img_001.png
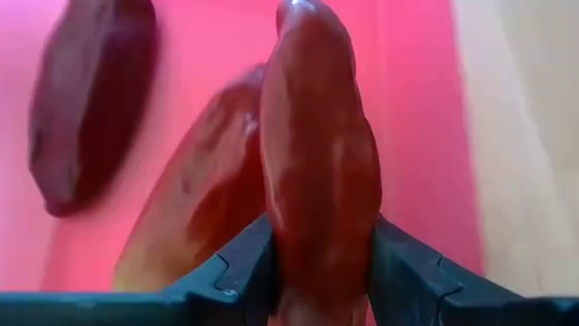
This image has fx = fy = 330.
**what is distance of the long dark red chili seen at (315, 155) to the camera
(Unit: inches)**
About 3.3 inches.

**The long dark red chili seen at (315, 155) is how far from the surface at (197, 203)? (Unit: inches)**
About 2.5 inches.

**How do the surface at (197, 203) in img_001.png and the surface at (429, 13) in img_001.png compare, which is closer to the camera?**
The surface at (197, 203) in img_001.png.

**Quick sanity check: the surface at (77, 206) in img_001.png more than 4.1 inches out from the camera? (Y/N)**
Y.

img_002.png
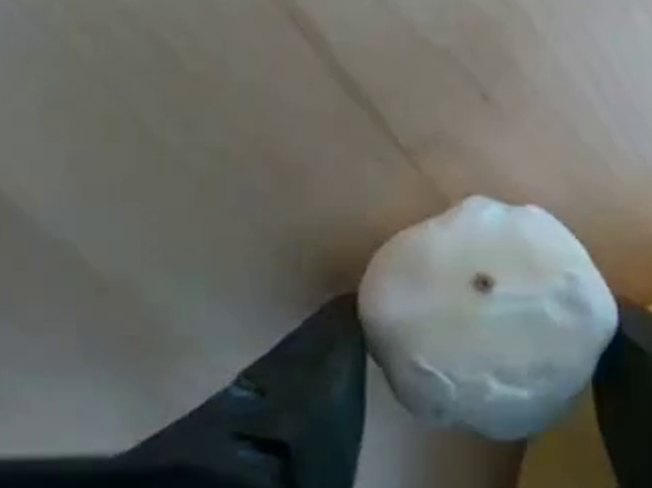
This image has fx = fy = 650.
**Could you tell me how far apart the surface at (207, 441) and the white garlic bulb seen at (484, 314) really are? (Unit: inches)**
About 1.6 inches.

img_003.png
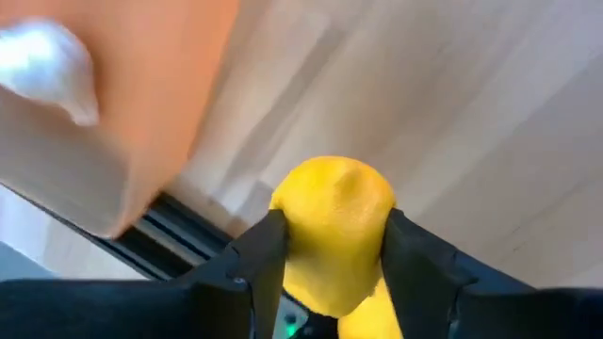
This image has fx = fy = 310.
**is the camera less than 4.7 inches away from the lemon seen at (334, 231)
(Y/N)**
Y.

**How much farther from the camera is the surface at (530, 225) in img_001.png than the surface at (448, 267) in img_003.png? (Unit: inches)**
3.3 inches.

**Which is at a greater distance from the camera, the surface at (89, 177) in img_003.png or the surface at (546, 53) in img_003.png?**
The surface at (89, 177) in img_003.png.

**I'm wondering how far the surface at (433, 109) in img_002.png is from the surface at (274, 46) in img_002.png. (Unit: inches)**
About 1.0 inches.

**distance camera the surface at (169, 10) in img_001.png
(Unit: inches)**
About 7.8 inches.

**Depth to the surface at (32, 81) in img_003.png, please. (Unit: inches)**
About 6.5 inches.

